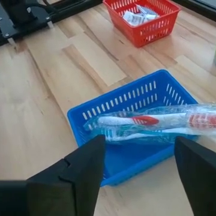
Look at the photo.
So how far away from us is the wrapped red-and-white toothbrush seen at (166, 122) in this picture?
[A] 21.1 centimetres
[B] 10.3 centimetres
A
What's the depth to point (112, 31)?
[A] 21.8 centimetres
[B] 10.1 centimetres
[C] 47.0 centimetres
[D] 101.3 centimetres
C
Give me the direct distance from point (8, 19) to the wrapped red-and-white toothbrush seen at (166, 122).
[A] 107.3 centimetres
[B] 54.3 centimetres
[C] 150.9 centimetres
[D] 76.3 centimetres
B
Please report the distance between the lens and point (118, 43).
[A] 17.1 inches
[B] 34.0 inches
A
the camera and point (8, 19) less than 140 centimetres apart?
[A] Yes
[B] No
A
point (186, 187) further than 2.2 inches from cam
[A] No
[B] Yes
B
